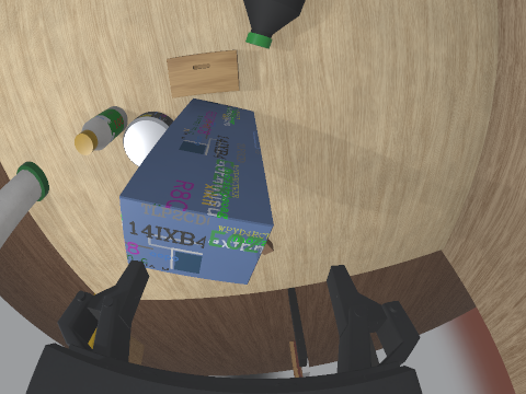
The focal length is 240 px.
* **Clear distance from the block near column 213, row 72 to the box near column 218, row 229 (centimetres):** 1.1 centimetres
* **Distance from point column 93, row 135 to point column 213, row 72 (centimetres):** 16.7 centimetres
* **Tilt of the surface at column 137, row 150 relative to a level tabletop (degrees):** 0 deg
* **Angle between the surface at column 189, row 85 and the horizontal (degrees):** 0 deg
